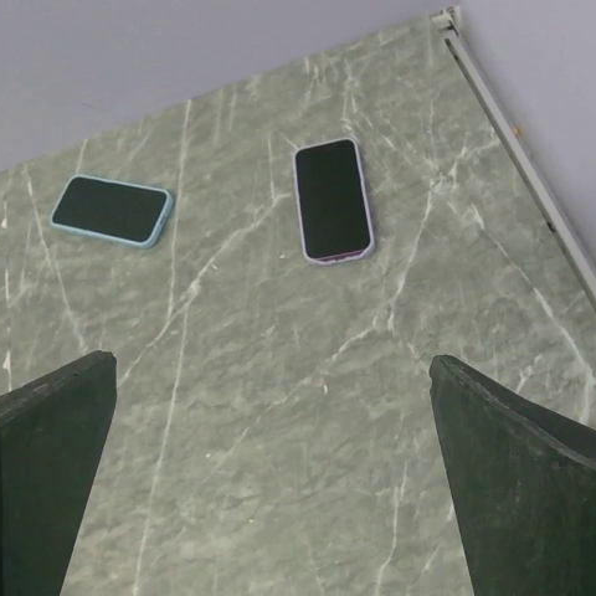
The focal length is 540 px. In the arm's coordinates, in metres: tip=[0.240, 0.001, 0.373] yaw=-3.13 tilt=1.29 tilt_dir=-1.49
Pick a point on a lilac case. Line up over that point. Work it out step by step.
Lilac case: at (352, 255)
Spot straight below the gripper: (381, 479)
Error right in the image ~ -0.016 m
Error up in the image ~ 0.221 m
Image right, in the arm's axes = (cos(yaw), sin(yaw)) = (cos(-3.13), sin(-3.13)) = (-1.000, -0.012)
Image up, in the arm's axes = (-sin(yaw), cos(yaw)) = (0.012, -1.000)
Move = error right * image right + error up * image up = -0.016 * (-1.000, -0.012) + 0.221 * (0.012, -1.000) = (0.019, -0.221) m
Goal = tip + move = (0.240, 0.001) + (0.019, -0.221) = (0.259, -0.220) m
Length of the move = sqrt(0.019**2 + (-0.221)**2) = 0.222 m
Lined up before moving (within 0.02 m)? 0.222 >= 0.02, so no
